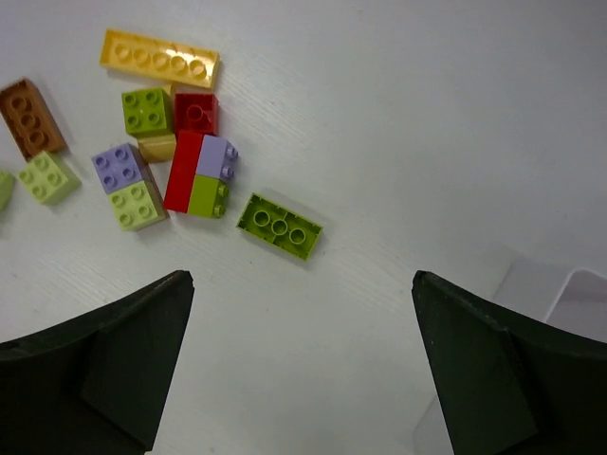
### Estimate, in the real 3D scene, the distance from pixel (242,220) to pixel (595,224). (Unit: cm) Roughly is fine. Leave out the unit.
30

### How far away does pixel (149,128) sit from the point where this was shot in cm? Roughly is fine. Leave out the unit.
28

### what is distance of pixel (595,224) to the camera
(Unit: cm) Roughly is fine. Leave out the unit.
32

### depth from camera for pixel (268,68)
(Unit: cm) Roughly is fine. Leave out the unit.
32

### Find the real distance, not the image one, between pixel (281,357) and pixel (149,276). (Unit: cm) Roughly is fine. Leave out the unit.
13

### Looking at this photo, what's the depth of pixel (71,400) in cm? Roughly is fine. Leave out the unit.
7

### Where along the depth axis is pixel (242,220), counting from the camera in cm? Roughly is fine. Leave out the unit.
30

